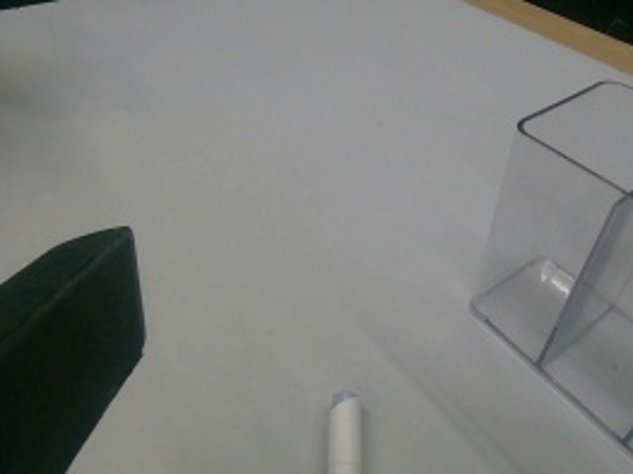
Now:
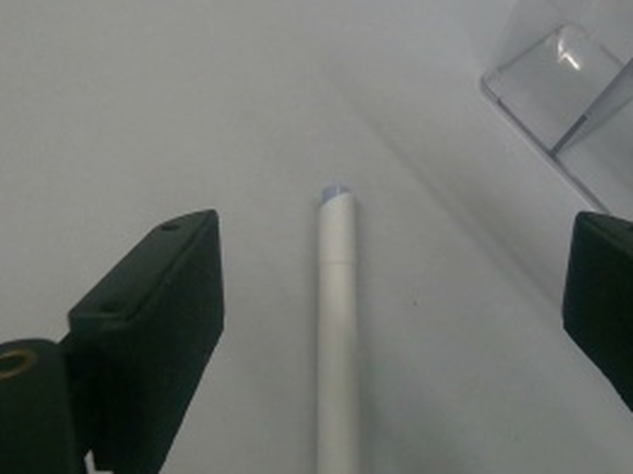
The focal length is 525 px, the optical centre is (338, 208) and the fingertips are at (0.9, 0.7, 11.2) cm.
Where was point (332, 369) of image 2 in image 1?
out of view
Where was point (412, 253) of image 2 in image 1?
[415, 458]
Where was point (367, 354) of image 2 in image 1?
out of view
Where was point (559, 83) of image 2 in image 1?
[537, 304]
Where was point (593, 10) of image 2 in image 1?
[556, 245]
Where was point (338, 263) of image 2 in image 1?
[345, 463]
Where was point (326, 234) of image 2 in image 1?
[334, 436]
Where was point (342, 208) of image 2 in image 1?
[350, 411]
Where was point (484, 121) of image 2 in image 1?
[475, 336]
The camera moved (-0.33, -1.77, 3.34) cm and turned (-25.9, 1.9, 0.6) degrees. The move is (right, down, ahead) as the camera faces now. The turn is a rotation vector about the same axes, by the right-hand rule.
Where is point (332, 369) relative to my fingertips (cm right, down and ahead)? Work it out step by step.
In image 1: out of view, so can't triangulate
Estimated depth ≈ 16.3 cm
Right of the camera = (x − centre x) × depth / focal length = (332 − 338) × 16.3 / 525 = -0.2 cm
Down from the camera = (y − centre y) × depth / focal length = (369 − 208) × 16.3 / 525 = 5.0 cm
Offset = (right, down, depth) − fingertips = (-0.2, 5.0, 16.3) − (0.9, 0.7, 11.2) = (-1.1, 4.3, 5.1) cm
Between the fingers? no
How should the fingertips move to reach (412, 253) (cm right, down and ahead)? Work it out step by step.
In image 1: (415, 458)
Lens distortion: small
Without the rotation = (415, 458) rotated by (25.9, -1.9, -0.6) degrees = (392, 203)
Parallax in y = 203 − 253 = -50 px
Pixels from centre = 203 − 208 = -5 px
Depth = (focal length × move down − pixels from centre × move ahead) / parallax = (525 × (-1.77) − (-5) × 3.34) / (-50) = (-929.25 − (-16.7)) / (-50) = -912.55 / (-50) = 18.3 cm
Right of the camera = (x − centre x) × depth / focal length = (412 − 338) × 18.3 / 525 = 2.6 cm
Down from the camera = (y − centre y) × depth / focal length = (253 − 208) × 18.3 / 525 = 1.6 cm
Offset = (right, down, depth) − fingertips = (2.6, 1.6, 18.3) − (0.9, 0.7, 11.2) = (1.7, 0.9, 7.1) cm
Between the fingers? no
